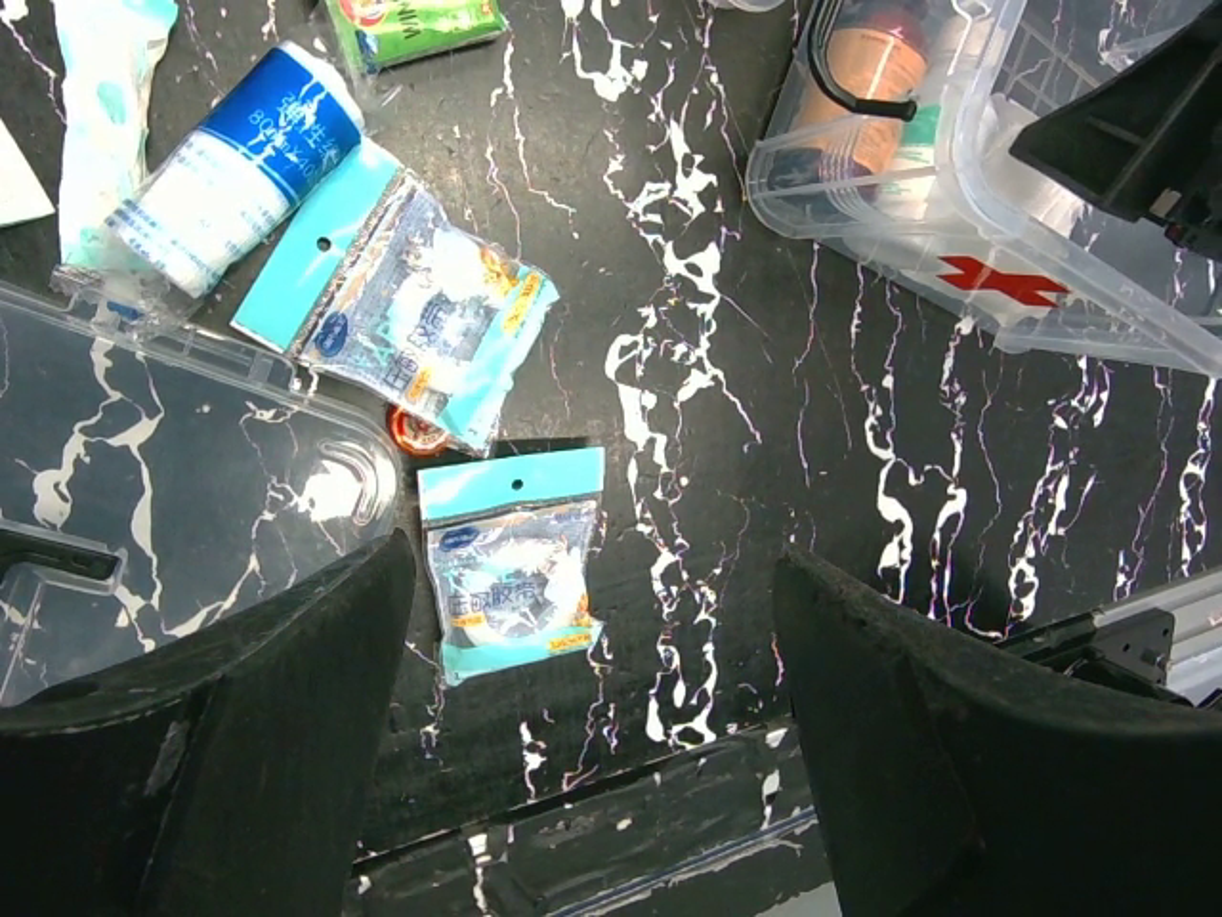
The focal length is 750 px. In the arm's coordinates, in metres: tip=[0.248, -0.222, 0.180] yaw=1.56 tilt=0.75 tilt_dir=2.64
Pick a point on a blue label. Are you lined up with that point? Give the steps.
Blue label: at (281, 119)
Spot straight below the gripper: (435, 432)
Error right in the picture ~ -0.047 m
Error up in the picture ~ 0.102 m
Picture right, in the arm's axes = (cos(yaw), sin(yaw)) = (cos(1.56), sin(1.56)) = (0.011, 1.000)
Picture up, in the arm's axes = (-sin(yaw), cos(yaw)) = (-1.000, 0.011)
Move = error right * picture right + error up * picture up = -0.047 * (0.011, 1.000) + 0.102 * (-1.000, 0.011) = (-0.103, -0.046) m
New position = tip + move = (0.248, -0.222) + (-0.103, -0.046) = (0.145, -0.268) m
Length of the move = sqrt((-0.103)**2 + (-0.046)**2) = 0.113 m
Lined up (within 0.02 m)? 0.113 >= 0.02, so no
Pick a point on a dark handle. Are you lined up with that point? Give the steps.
Dark handle: at (850, 100)
Spot straight below the gripper: (435, 432)
Error right in the picture ~ 0.125 m
Error up in the picture ~ 0.114 m
Picture right, in the arm's axes = (cos(yaw), sin(yaw)) = (cos(1.56), sin(1.56)) = (0.011, 1.000)
Picture up, in the arm's axes = (-sin(yaw), cos(yaw)) = (-1.000, 0.011)
Move = error right * picture right + error up * picture up = 0.125 * (0.011, 1.000) + 0.114 * (-1.000, 0.011) = (-0.113, 0.126) m
New position = tip + move = (0.248, -0.222) + (-0.113, 0.126) = (0.135, -0.096) m
Length of the move = sqrt((-0.113)**2 + 0.126**2) = 0.169 m
Lined up (within 0.02 m)? 0.169 >= 0.02, so no
